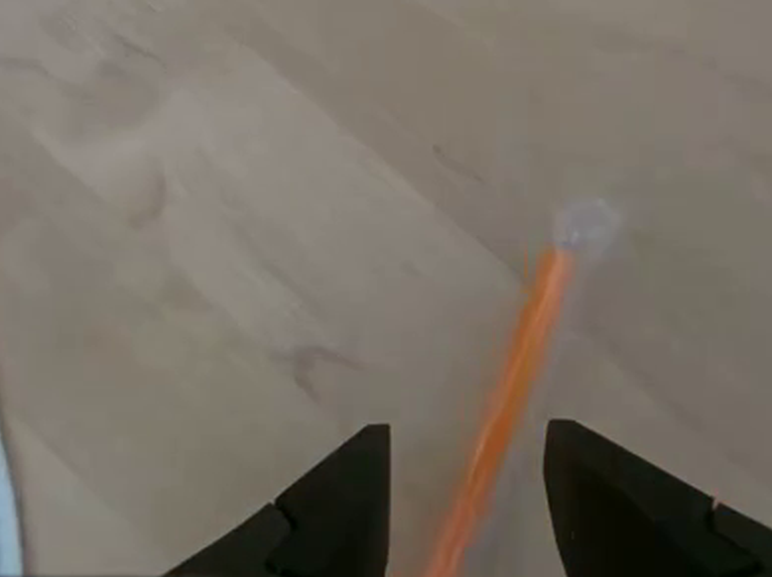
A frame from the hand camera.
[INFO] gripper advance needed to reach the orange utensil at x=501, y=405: 22 mm
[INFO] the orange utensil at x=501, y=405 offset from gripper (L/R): 9 mm to the right
